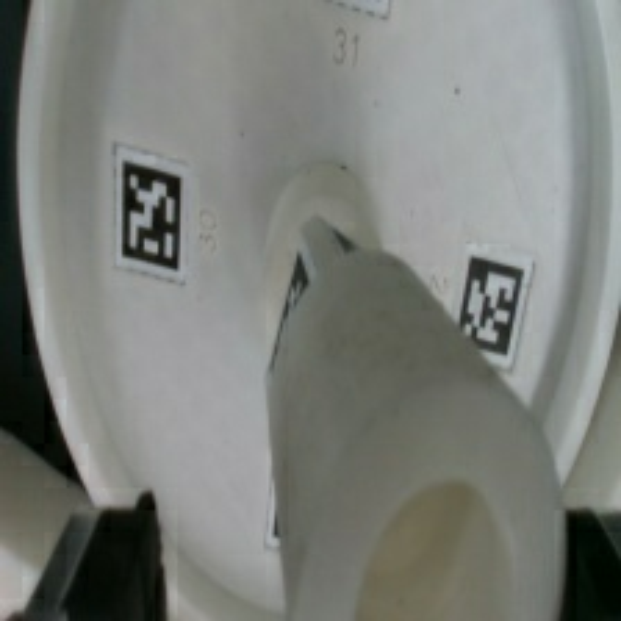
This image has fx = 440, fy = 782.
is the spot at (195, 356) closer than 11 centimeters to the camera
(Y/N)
N
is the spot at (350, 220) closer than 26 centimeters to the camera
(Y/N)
Y
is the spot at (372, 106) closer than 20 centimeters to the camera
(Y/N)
Y
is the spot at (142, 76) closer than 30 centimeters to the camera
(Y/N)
Y
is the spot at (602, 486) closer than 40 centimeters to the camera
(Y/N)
Y
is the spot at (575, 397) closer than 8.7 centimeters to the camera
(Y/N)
N
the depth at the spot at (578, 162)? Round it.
15 centimeters, roughly.
